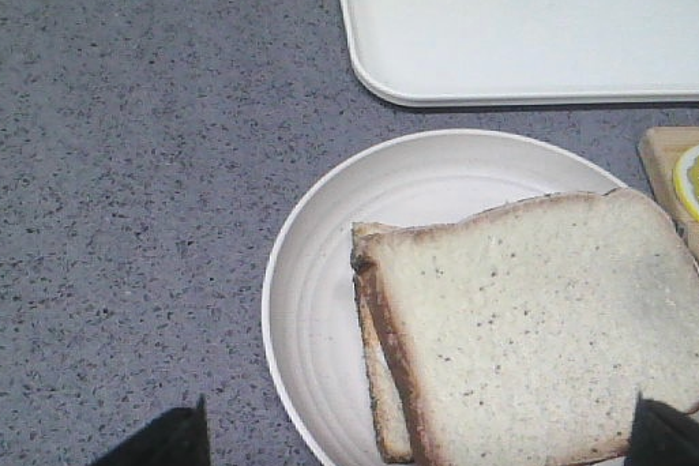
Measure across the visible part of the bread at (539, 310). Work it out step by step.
True size ≈ 10.3 cm
Edge pixels: (505, 206), (589, 462)
Size in the image = √((589 - 505)² + (462 - 206)²) = 269 px
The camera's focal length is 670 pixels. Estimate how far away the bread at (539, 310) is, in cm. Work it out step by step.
Depth = focal length · true size / size in the image = 670 · 10.3 / 269 = 25.7 cm
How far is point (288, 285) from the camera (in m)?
0.286
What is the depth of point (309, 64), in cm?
37.5
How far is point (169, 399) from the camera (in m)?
0.270
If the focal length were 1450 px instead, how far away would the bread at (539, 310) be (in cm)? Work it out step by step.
Depth = focal length · true size / size in the image = 1450 · 10.3 / 269 = 55.5 cm
